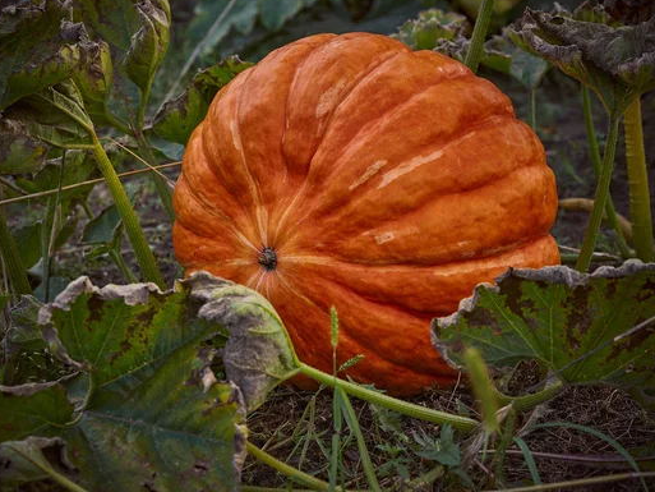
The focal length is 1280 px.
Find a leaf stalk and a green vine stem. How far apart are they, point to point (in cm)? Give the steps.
Leaf stalk: at (639, 184), depth ≈ 161.3 cm
Green vine stem: at (392, 401), depth ≈ 125.5 cm
Difference across the image ≈ 40.5 cm
Depth difference = 161.3 − 125.5 = 35.8 cm
Straight-line distance = √(difference across the image² + depth difference²) = √(40.5² + 35.8²) = 54.1 cm
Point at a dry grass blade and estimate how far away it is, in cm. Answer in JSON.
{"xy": [74, 185], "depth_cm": 160.8}
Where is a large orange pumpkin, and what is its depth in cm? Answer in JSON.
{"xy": [365, 198], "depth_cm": 138.8}
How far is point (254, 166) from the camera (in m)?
1.446
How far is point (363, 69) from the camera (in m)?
1.475
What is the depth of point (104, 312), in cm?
124.8
